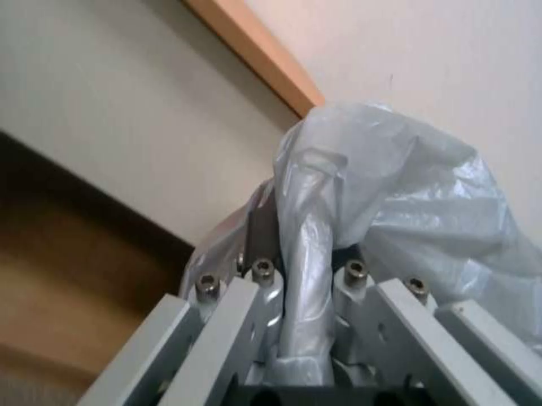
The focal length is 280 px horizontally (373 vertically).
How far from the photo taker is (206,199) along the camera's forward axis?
224mm

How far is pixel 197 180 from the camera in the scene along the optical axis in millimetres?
216

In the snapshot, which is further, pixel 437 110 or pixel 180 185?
pixel 437 110

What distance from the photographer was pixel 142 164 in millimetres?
204

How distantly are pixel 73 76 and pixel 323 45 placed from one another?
42.4cm

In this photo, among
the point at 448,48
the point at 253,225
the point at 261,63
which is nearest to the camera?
the point at 253,225

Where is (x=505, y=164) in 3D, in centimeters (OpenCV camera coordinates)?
(56.9, -7.0, 65.8)

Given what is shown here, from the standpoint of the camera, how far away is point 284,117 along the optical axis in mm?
201

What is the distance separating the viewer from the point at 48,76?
172mm

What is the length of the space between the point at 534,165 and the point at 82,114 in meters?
0.921

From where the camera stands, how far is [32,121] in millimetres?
181

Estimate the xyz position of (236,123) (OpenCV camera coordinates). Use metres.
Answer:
(-0.025, -0.043, 0.199)

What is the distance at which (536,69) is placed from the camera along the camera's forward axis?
57.5 centimetres

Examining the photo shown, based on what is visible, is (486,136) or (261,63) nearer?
(261,63)

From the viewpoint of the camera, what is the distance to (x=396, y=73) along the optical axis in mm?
537

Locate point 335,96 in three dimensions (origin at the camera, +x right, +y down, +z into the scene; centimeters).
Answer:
(12.5, -15.7, 53.7)

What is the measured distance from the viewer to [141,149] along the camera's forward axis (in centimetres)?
19.9

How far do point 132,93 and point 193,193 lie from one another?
0.226ft

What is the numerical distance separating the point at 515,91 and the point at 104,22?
76.8cm

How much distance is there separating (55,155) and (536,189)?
0.983m

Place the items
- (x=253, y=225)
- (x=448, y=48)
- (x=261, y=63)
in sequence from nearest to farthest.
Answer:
1. (x=253, y=225)
2. (x=261, y=63)
3. (x=448, y=48)

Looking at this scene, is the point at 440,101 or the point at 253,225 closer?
the point at 253,225

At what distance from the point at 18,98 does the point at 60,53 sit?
38 mm
